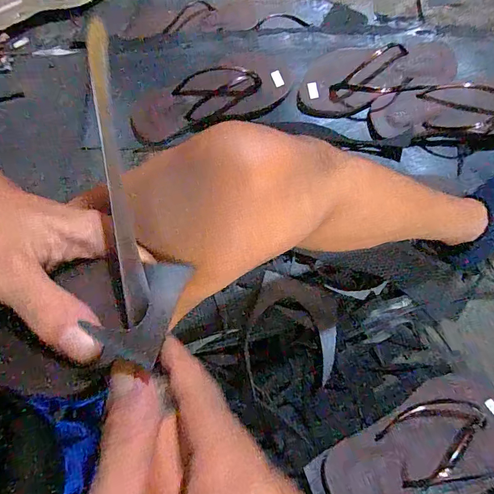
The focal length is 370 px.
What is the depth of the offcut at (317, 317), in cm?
46.5
